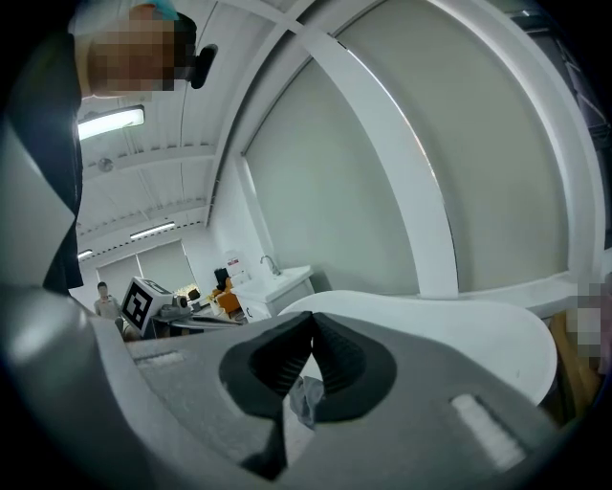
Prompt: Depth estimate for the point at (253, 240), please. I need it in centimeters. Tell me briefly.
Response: From the lens, the point at (253, 240) is about 198.7 cm away.

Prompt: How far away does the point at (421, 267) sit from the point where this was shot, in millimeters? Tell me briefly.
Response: The range from the camera to the point at (421, 267) is 657 mm.

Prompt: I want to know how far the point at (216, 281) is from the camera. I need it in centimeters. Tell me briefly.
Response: The camera sees the point at (216, 281) at a depth of 463.6 cm.

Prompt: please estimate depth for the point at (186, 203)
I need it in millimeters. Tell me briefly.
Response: The point at (186, 203) sits 3166 mm from the camera.

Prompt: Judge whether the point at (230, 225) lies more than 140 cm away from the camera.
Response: Yes

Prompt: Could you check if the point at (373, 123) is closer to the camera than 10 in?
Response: No

